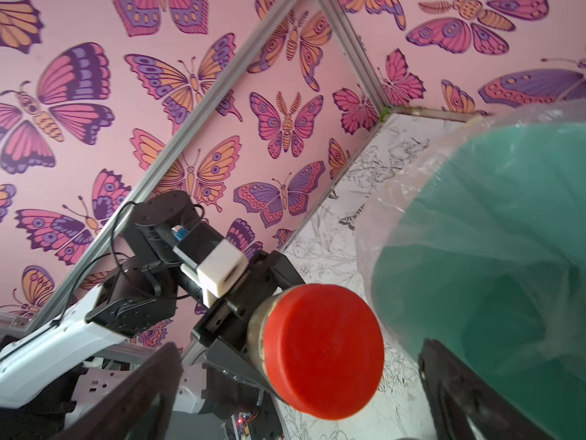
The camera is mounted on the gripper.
Q1. distance left right from fingers to the red lid? I need it in centimeters. Tell me briefly.
A1. Roughly 1.2 cm right for the red lid.

Q2. How much further along its pointing direction must the tool tip go to reach the level of the red lid? I need it in centimeters. Tell me briefly.
A2. 3.0 cm along the approach axis.

